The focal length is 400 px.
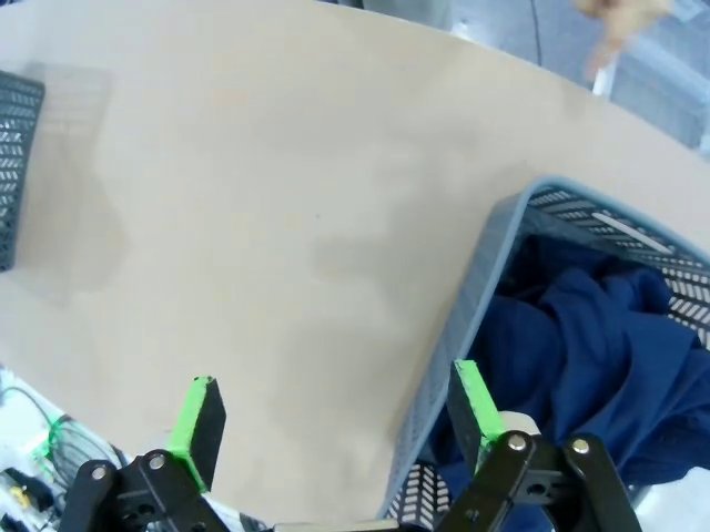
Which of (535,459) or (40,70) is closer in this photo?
(535,459)

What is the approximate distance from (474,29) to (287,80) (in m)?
1.063

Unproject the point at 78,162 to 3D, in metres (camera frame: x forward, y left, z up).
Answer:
(0.400, 0.338, 0.139)

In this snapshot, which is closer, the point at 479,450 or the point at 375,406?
the point at 479,450

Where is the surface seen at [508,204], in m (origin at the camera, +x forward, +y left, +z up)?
(0.281, -0.113, 0.053)

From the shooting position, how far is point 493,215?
0.327 metres

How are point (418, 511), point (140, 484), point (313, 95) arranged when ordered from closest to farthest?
point (140, 484)
point (418, 511)
point (313, 95)

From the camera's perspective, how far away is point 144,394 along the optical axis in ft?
1.443

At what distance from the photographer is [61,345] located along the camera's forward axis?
0.451 meters

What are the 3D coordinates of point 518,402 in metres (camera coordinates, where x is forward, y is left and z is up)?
(0.246, -0.109, -0.085)

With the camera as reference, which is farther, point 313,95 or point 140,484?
point 313,95

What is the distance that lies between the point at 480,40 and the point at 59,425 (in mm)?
1555

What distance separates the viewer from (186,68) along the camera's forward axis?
36.4 centimetres

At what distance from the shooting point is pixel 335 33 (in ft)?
1.116

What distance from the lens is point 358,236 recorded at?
1.218 ft

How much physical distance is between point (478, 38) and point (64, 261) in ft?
4.164

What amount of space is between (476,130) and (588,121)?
0.115 metres

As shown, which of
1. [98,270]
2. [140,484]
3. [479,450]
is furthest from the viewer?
[98,270]

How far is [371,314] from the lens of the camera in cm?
38.2

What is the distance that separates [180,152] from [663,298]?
1.534ft

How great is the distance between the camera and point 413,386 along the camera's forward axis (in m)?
0.390

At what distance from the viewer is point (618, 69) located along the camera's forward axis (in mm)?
1012

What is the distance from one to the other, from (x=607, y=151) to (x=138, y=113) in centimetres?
49.1
